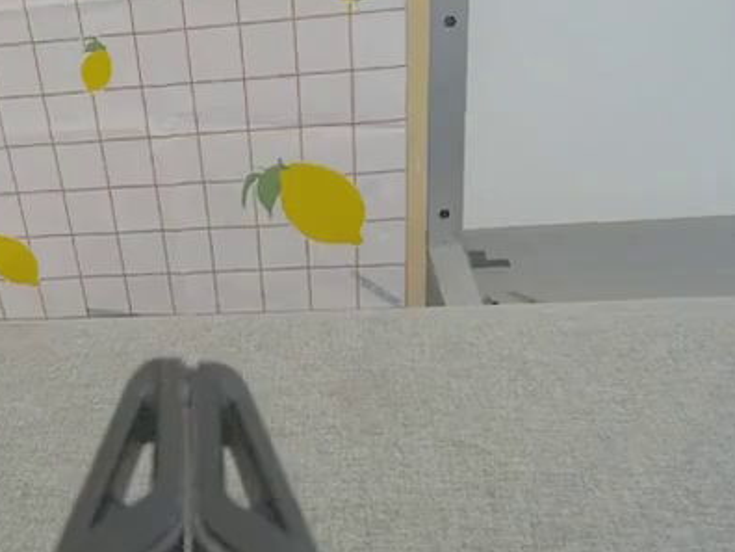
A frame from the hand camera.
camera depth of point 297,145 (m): 0.89
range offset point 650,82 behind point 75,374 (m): 0.70
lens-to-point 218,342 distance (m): 0.40
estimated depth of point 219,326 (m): 0.42
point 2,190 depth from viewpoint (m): 0.90
